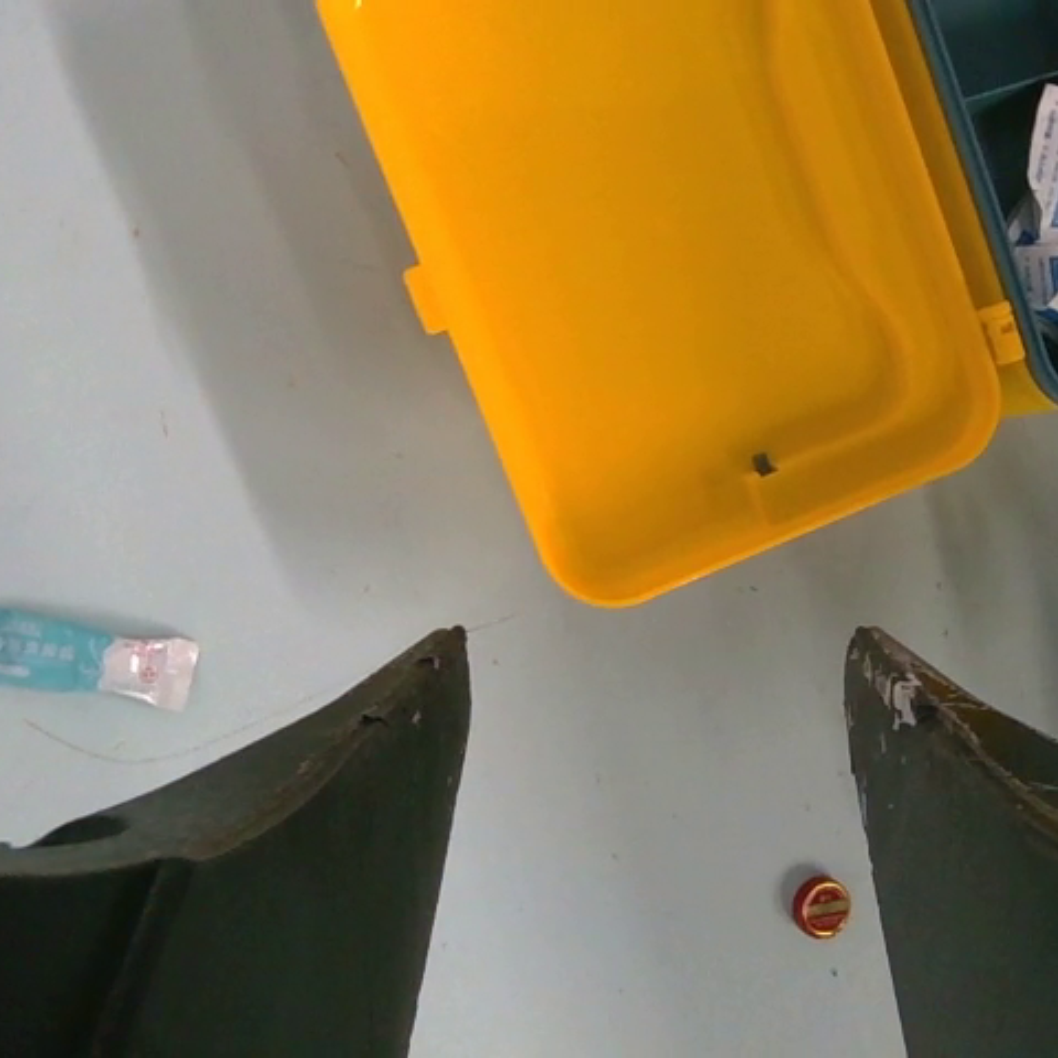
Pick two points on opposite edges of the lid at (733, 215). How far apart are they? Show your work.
Actual size ≈ 16.3 cm
Edges: (425, 319), (923, 152)
Size in the image = √((923 − 425)² + (319 − 152)²) = 525 px
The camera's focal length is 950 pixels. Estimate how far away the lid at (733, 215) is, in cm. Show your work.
Depth = focal length × actual size ÷ size in the image = 950 × 16.3 ÷ 525 = 29.5 cm
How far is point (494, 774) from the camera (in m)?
0.368
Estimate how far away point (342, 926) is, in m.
0.089
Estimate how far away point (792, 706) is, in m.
0.414
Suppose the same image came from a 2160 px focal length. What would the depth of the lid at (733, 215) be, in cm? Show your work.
Depth = focal length × actual size ÷ size in the image = 2160 × 16.3 ÷ 525 = 67.1 cm
